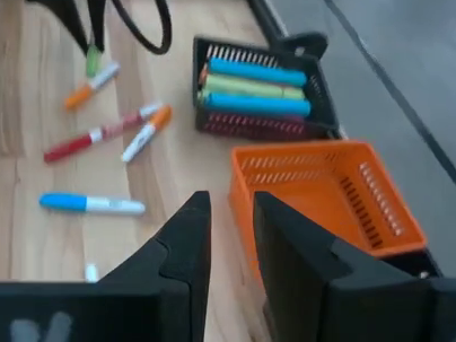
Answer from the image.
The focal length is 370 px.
Prompt: If you faced the camera, which of your ears, right or left, would be farther from the orange bin near (326, 177)?
Response: right

Prompt: Suppose the camera were aimed squarely at the blue-capped marker near (63, 201). Which way, right or left, should it pan to center the blue marker near (281, 76)?
Response: right

Prompt: Horizontally in the camera view, the space between the blue-capped marker near (63, 201) and the blue marker near (281, 76) lies on which side of the blue-capped marker near (63, 201), right or left?
Response: right

Prompt: If y grows downward from the top of the photo, does the blue-capped marker near (63, 201) have a bigger y than the blue marker near (281, 76)?
Response: yes

